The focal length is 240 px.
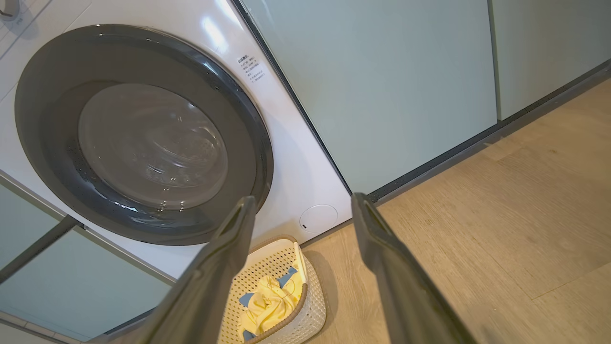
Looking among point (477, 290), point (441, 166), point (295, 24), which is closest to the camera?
point (295, 24)

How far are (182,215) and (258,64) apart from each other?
15.84 inches

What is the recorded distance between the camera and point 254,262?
656mm

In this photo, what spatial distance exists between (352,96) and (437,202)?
0.380m

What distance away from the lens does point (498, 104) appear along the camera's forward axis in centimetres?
56.8

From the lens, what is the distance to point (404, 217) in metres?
0.650

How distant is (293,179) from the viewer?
58.7cm

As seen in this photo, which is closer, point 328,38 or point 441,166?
point 328,38

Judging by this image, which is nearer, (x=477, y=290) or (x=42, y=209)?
(x=477, y=290)

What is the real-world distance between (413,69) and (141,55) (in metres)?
0.506

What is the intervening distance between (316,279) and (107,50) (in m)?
0.619

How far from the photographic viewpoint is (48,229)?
0.552m

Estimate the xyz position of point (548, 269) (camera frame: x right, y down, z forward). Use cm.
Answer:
(45.6, 18.6, 41.4)

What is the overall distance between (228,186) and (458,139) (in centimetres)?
59.4

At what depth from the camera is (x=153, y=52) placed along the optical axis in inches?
14.76

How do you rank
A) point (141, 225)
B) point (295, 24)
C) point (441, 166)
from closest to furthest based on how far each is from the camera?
point (295, 24) < point (141, 225) < point (441, 166)

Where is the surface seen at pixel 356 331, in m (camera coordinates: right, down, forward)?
(0.114, 0.354, 0.508)

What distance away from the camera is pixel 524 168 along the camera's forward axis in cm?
56.9

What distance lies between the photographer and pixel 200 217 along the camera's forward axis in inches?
22.72

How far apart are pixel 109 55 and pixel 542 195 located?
2.952ft

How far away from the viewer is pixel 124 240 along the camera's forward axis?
0.608 meters

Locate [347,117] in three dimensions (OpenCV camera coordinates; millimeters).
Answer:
(96, -116, 521)

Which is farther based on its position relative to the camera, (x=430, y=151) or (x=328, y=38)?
(x=430, y=151)
